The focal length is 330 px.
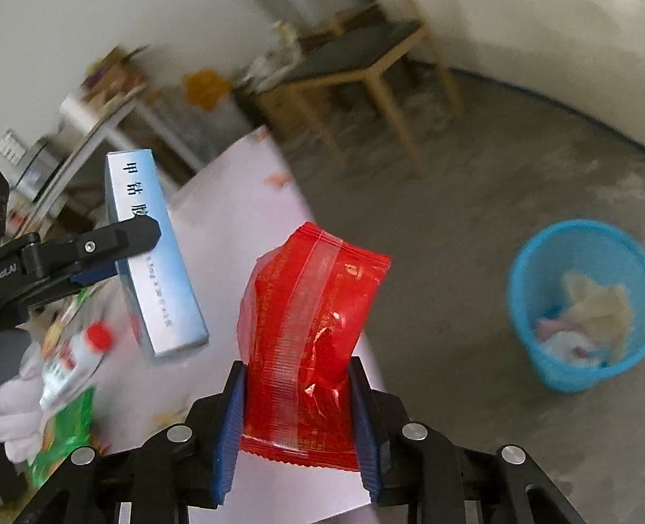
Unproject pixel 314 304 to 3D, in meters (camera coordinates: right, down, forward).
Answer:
(-0.003, 0.016, 0.124)

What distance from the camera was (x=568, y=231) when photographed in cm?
41.0

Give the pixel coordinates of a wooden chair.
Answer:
(362, 60)

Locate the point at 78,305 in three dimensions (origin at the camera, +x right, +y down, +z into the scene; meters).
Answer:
(-0.504, 0.080, 0.550)

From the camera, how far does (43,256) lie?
10.9cm

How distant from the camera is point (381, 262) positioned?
0.455 feet

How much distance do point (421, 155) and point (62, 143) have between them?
1.443 m

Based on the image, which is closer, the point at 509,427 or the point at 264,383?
the point at 264,383

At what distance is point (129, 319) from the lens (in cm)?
37.5

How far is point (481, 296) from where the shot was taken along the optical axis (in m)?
0.637

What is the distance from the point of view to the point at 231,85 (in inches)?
68.61

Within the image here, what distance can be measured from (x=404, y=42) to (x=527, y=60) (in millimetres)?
480

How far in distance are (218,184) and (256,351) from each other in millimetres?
413

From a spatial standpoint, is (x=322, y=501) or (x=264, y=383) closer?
(x=264, y=383)

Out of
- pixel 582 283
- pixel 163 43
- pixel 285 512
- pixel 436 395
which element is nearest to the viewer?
pixel 285 512

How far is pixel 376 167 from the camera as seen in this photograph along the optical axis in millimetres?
1074

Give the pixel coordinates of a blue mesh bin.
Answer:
(583, 307)

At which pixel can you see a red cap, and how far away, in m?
[99,336], 0.348 m

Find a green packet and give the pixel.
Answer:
(66, 432)

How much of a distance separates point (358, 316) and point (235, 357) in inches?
5.58

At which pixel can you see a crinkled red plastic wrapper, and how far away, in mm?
[313, 302], 124 mm

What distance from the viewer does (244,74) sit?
5.782 feet
